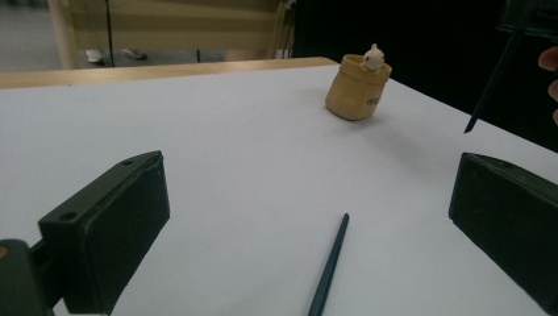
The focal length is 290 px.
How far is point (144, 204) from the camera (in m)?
0.08
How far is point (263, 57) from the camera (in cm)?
199.4
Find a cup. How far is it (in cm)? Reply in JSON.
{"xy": [358, 88], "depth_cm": 39.5}
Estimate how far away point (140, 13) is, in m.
1.37
